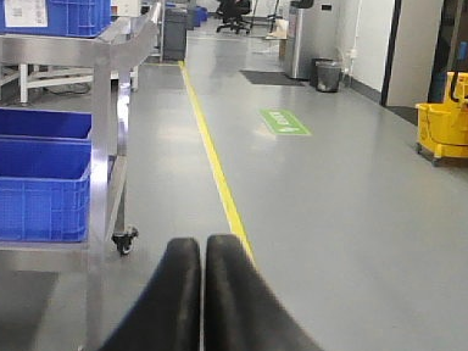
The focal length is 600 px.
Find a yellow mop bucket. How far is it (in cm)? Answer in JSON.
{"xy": [446, 123], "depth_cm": 356.6}
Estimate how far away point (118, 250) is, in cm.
222.4
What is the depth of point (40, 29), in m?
1.423
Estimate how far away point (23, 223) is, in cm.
143.4
